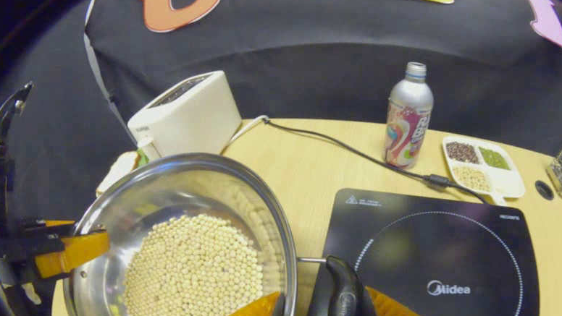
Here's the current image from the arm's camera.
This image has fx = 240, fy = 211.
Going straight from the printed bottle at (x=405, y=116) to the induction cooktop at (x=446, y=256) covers 222 mm.
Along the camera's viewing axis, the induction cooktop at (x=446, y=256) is 178 mm out.
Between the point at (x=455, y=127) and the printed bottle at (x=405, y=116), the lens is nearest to the printed bottle at (x=405, y=116).
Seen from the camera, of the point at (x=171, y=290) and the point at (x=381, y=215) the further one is the point at (x=381, y=215).
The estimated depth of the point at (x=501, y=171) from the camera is 288 mm.
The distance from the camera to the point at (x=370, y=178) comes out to 363 mm.
